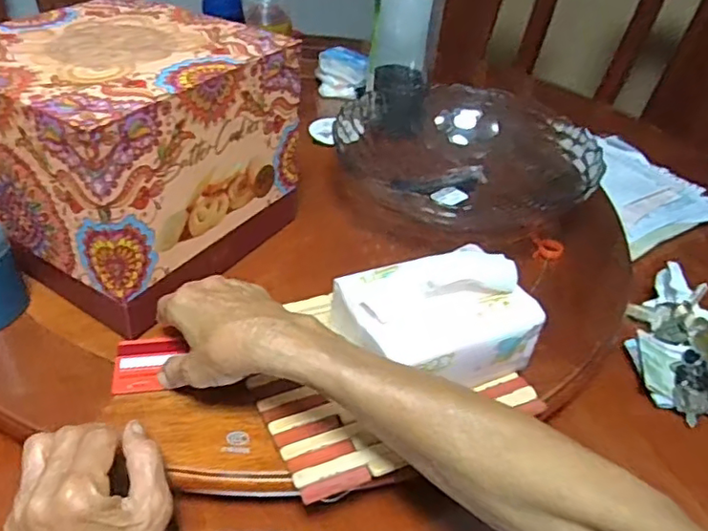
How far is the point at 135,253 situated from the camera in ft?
1.45

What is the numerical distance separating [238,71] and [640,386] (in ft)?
1.43

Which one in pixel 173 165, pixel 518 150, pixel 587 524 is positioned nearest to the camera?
pixel 587 524

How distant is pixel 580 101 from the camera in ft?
4.10

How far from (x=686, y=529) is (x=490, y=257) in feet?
0.76

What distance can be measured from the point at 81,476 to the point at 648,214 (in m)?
0.69

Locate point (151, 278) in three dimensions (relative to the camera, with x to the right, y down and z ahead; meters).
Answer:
(-0.164, 0.010, 0.468)

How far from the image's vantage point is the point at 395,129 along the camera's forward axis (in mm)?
766

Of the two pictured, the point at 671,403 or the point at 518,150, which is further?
the point at 518,150

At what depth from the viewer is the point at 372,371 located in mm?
351

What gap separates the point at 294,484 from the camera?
0.39 meters

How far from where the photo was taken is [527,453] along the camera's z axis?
0.32 meters

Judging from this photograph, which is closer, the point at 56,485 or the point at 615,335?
the point at 56,485

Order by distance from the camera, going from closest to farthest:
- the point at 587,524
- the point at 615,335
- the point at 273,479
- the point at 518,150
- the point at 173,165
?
the point at 587,524, the point at 273,479, the point at 173,165, the point at 615,335, the point at 518,150

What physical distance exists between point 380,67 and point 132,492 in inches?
23.58

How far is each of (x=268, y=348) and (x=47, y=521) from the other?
0.15m

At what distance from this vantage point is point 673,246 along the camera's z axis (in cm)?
78.3

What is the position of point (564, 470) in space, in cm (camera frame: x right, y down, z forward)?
(10.3, 10.1, 30.9)

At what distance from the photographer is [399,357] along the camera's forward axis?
41.9 centimetres

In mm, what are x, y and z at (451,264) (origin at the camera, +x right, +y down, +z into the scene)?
(74, -1, 469)

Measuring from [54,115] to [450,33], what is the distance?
4.436 feet

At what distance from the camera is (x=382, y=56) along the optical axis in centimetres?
76.6

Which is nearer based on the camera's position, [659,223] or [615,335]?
[615,335]
